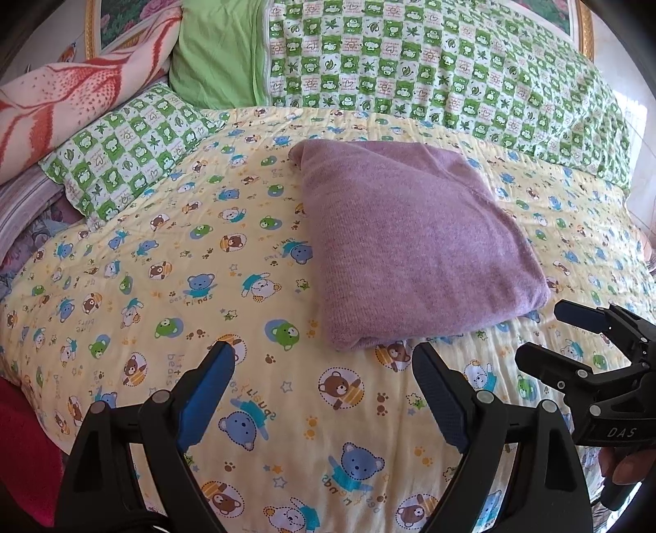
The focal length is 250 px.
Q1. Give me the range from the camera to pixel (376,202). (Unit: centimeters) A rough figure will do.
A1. 22 centimeters

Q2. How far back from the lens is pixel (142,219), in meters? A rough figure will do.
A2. 0.32 meters

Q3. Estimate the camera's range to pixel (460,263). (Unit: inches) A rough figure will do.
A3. 8 inches

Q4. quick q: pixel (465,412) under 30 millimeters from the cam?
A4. no

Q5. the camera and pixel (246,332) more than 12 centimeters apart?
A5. yes

